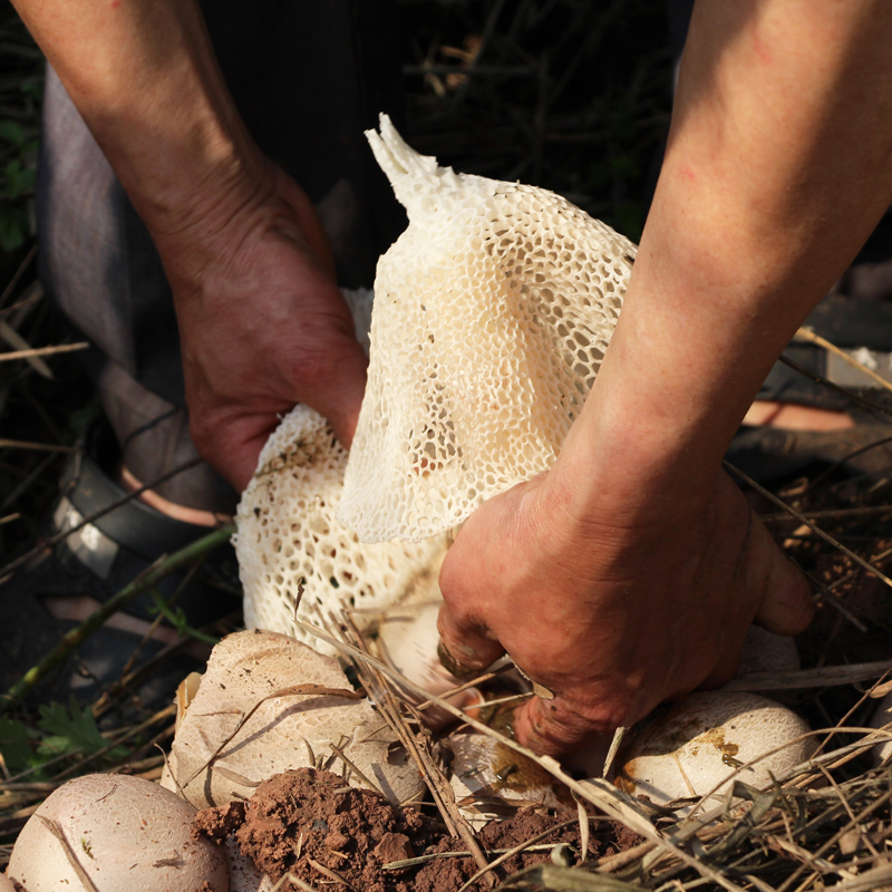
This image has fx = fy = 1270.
grip width for the white egg-shaped mushroom at [279, 724]: 5.5 centimetres
the white egg-shaped mushroom at [279, 724] z-depth: 33.1 centimetres
